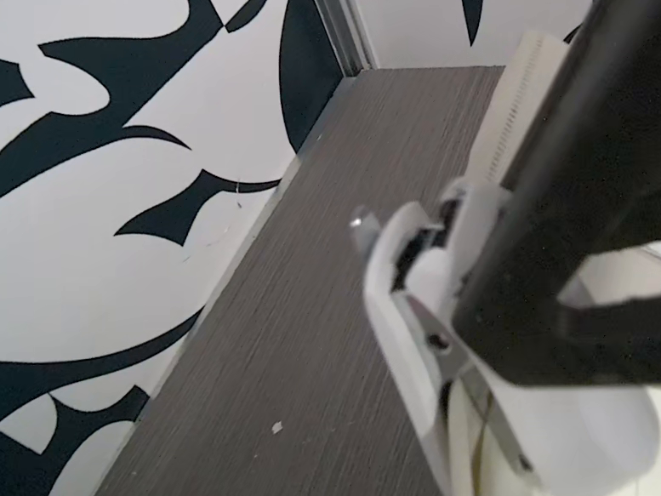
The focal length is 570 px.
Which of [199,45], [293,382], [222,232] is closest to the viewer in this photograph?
[293,382]

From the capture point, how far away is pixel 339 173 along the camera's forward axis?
56.8 cm

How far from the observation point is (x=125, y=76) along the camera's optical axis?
1.479 ft

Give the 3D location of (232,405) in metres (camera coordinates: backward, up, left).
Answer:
(-0.427, -0.102, 0.062)

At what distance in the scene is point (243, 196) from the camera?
560 millimetres

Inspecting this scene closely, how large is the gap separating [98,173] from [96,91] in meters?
0.05

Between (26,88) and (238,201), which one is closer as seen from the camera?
(26,88)

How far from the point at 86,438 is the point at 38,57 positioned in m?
0.24

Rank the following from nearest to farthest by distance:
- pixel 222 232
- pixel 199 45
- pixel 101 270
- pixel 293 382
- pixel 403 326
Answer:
pixel 403 326 → pixel 293 382 → pixel 101 270 → pixel 199 45 → pixel 222 232

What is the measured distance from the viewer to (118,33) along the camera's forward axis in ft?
1.45

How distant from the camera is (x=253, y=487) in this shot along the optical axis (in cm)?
37.8

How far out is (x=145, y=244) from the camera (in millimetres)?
478

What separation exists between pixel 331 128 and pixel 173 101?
0.19 metres

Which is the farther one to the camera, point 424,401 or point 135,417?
point 135,417

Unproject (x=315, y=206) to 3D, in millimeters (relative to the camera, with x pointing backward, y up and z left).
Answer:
(-545, 37, 9)

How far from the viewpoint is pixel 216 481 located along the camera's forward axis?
1.288 ft

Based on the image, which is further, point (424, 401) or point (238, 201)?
point (238, 201)

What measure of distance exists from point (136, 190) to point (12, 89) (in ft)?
0.34

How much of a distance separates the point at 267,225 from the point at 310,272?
8.4 centimetres

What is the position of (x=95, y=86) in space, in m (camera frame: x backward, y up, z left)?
(-0.434, 0.105, 0.154)

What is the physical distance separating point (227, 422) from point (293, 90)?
33.0 cm

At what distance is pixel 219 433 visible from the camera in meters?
0.42

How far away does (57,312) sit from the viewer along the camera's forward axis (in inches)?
16.72
